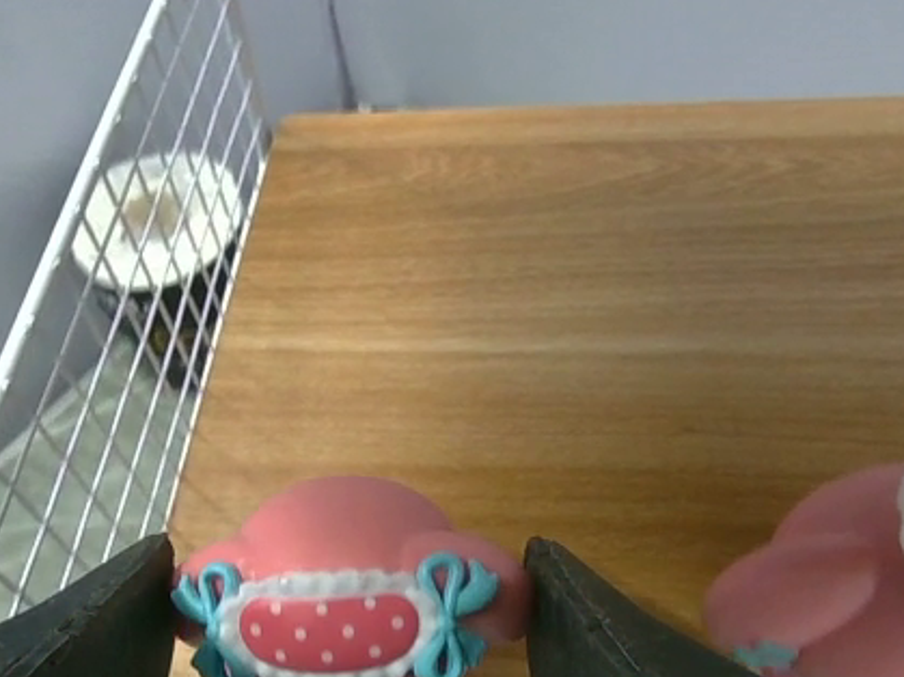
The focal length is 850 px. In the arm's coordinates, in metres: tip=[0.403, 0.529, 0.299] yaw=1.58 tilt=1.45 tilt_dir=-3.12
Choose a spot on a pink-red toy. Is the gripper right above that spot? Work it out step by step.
Pink-red toy: pixel (346, 609)
Going straight down, the gripper lands at: (349, 559)
Error right in the image ≈ 0.005 m
Error up in the image ≈ -0.019 m
Image right, in the arm's axes = (cos(yaw), sin(yaw)) = (cos(1.58), sin(1.58)) = (-0.009, 1.000)
Image up, in the arm's axes = (-sin(yaw), cos(yaw)) = (-1.000, -0.009)
Move = error right × image right + error up × image up = 0.005 × (-0.009, 1.000) + (-0.019) × (-1.000, -0.009) = (0.019, 0.005) m
Target = tip + move = (0.403, 0.529) + (0.019, 0.005) = (0.422, 0.534) m
Length of the move = √(0.019² + 0.005²) = 0.01965 m
Lined up (within 0.02 m)? 0.01965 < 0.02, so yes
